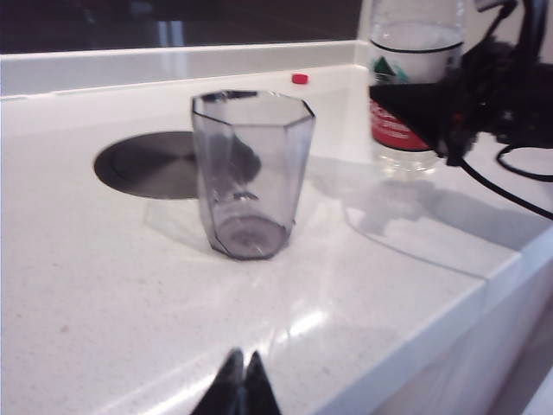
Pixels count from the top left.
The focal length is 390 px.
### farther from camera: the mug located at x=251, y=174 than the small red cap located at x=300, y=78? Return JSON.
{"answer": false}

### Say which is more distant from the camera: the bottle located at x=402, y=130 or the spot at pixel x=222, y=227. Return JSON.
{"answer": "bottle located at x=402, y=130"}

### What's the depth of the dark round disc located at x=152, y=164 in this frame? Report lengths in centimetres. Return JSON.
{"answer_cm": 40.2}

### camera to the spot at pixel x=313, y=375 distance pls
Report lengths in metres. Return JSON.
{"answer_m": 0.206}

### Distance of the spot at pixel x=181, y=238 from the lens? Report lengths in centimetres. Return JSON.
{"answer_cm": 30.0}

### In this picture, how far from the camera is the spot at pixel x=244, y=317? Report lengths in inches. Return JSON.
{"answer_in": 9.3}

